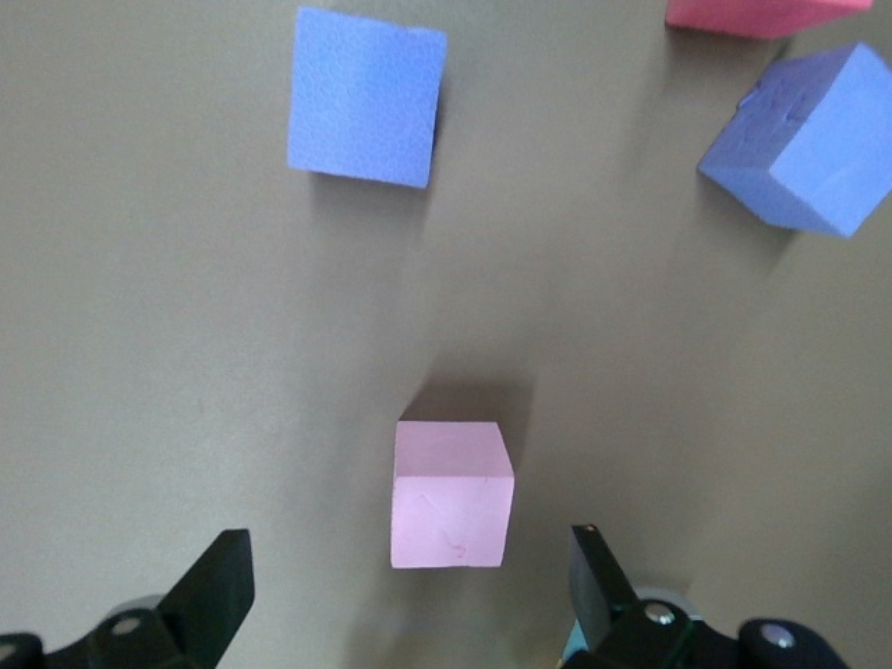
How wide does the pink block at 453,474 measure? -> roughly 2.5 inches
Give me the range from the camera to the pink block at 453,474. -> roughly 11.1 inches
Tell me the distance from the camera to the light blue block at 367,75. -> roughly 8.3 inches
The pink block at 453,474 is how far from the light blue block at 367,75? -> roughly 7.5 inches
